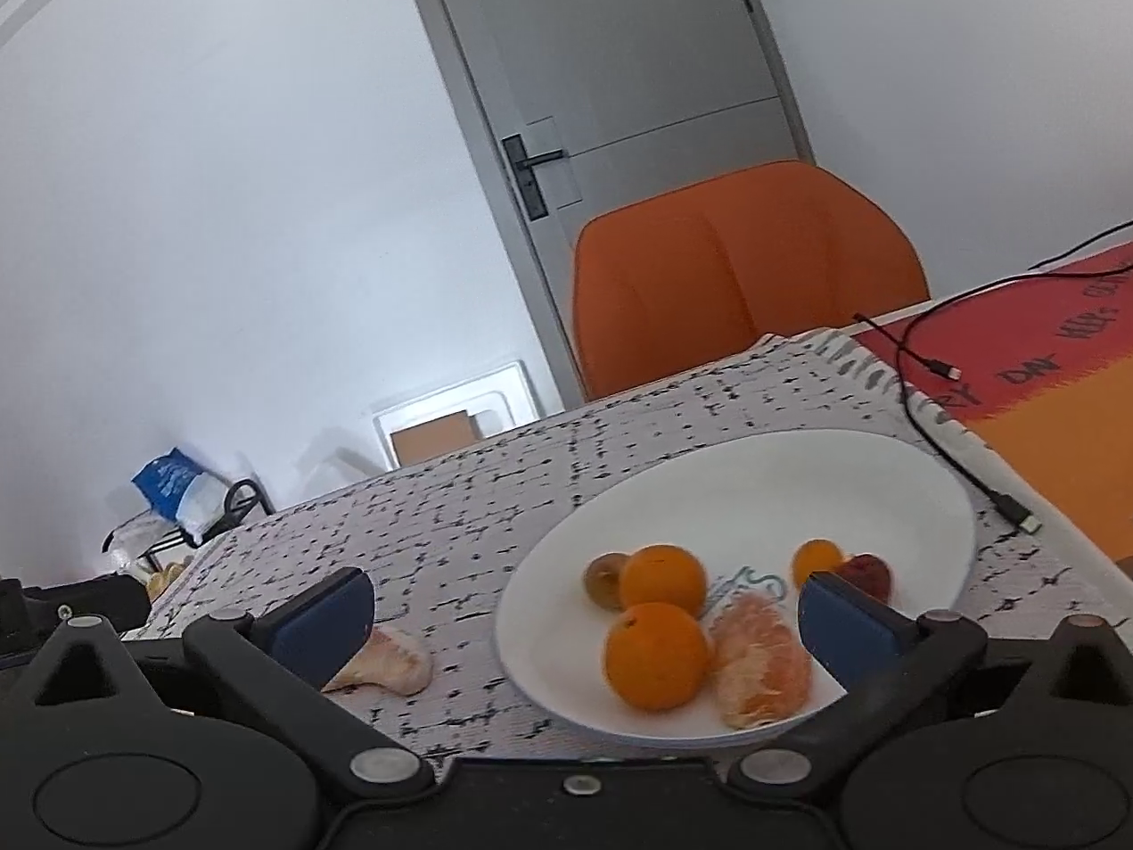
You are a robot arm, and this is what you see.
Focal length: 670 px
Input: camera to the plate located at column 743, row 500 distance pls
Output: 33.4 centimeters
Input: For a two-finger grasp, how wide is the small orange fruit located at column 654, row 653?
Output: 3.9 centimeters
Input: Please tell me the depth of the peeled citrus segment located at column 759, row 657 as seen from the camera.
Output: 21.7 centimeters
